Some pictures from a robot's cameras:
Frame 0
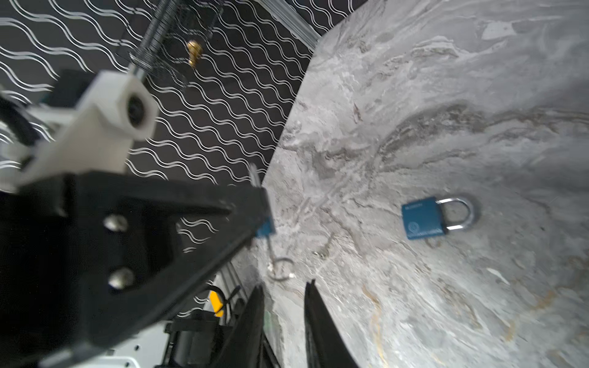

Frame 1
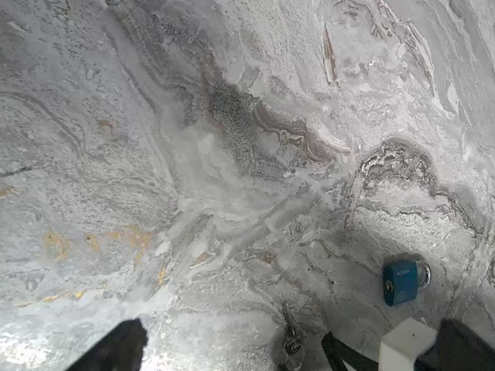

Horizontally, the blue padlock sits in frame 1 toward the right.
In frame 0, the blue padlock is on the right.
